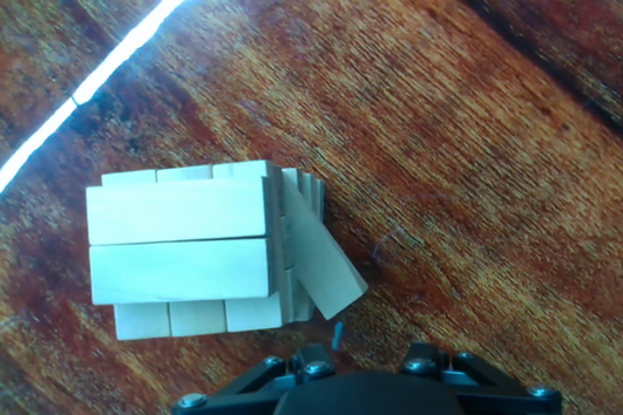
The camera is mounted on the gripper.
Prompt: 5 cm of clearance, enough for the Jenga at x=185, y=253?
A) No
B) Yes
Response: A)

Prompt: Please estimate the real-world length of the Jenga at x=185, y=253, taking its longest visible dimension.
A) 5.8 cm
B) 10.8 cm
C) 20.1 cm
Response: B)

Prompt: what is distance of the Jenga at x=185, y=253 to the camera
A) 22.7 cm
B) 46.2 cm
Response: A)

